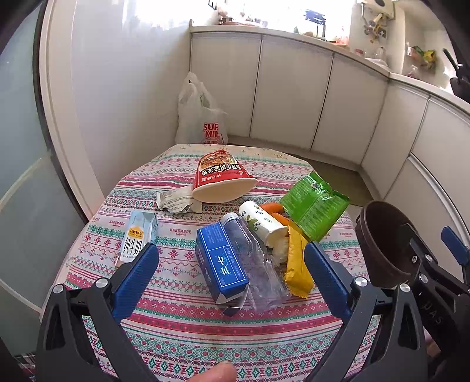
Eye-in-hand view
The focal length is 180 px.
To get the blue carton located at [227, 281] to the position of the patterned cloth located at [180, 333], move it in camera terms 69 millimetres left, 86 millimetres down and 20 millimetres back.
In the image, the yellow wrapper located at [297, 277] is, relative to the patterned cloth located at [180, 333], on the right.
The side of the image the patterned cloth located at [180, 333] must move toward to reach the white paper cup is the right.
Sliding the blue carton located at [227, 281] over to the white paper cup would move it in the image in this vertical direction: up.
